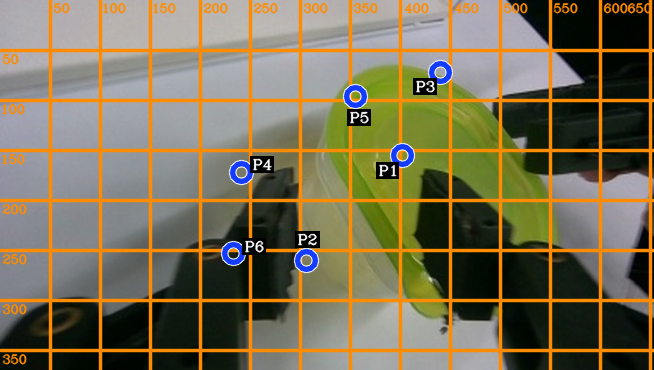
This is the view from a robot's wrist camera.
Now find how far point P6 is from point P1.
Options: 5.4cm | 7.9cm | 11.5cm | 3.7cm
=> 7.9cm
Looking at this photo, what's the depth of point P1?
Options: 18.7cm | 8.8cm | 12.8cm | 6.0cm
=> 12.8cm
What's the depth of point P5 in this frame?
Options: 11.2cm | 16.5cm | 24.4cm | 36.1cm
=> 11.2cm
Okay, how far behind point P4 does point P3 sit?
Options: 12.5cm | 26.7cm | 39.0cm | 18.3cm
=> 12.5cm
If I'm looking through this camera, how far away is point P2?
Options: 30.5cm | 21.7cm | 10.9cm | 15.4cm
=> 15.4cm
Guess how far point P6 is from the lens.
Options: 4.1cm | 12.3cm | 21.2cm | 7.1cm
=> 7.1cm
